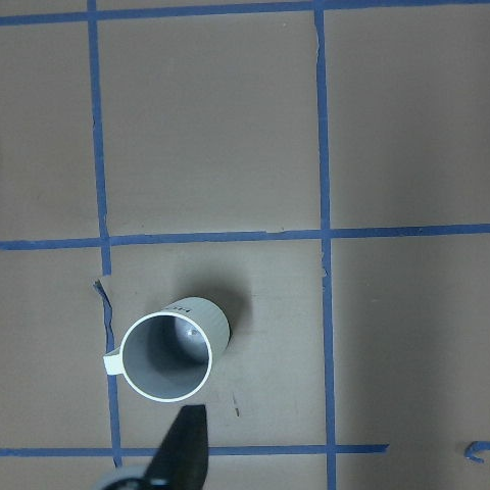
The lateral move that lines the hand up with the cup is 167 mm left.
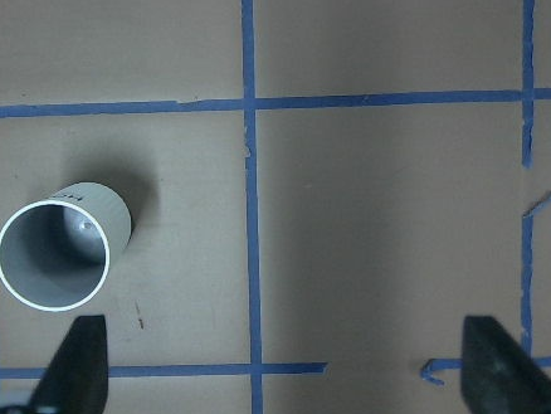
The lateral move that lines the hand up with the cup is 170 mm left.
